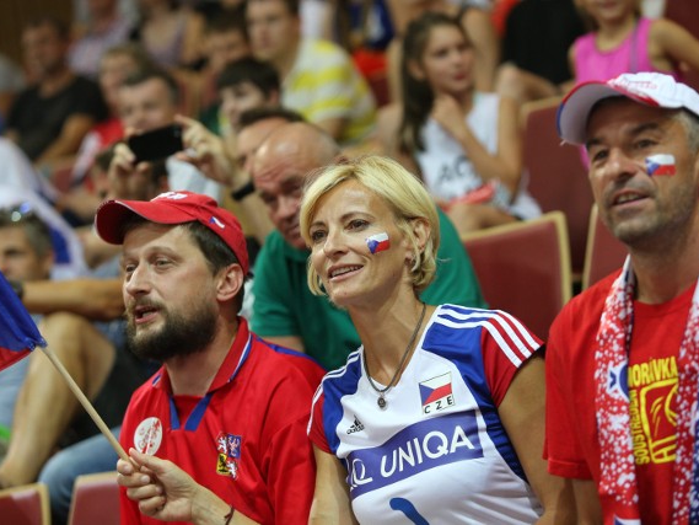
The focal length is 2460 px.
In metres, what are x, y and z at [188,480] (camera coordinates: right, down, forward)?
(-0.31, 0.42, 4.74)

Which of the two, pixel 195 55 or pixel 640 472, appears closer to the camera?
pixel 640 472

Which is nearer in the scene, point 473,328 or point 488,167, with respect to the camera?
point 473,328

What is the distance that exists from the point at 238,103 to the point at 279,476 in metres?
4.44

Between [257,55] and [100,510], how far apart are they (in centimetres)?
529

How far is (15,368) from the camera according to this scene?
739 centimetres

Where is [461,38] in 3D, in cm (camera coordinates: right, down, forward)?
(39, -78, 864)

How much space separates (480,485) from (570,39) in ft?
18.4

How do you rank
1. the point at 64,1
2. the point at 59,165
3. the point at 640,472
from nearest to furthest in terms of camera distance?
the point at 640,472, the point at 59,165, the point at 64,1

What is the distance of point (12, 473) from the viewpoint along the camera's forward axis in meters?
6.46

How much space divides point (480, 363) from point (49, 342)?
2.59 m

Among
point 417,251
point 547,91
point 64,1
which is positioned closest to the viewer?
point 417,251

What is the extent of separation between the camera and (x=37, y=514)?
580 centimetres

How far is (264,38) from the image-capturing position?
10.7 m

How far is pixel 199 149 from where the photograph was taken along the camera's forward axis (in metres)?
6.92

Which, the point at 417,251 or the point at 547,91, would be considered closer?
the point at 417,251

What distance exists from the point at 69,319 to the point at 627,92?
320cm

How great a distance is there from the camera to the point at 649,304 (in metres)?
4.16

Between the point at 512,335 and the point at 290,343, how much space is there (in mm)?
1717

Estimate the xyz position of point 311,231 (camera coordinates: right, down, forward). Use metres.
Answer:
(-0.08, -0.06, 4.99)

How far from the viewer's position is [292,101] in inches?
406

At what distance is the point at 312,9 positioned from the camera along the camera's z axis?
11.9 metres

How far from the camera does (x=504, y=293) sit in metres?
6.72
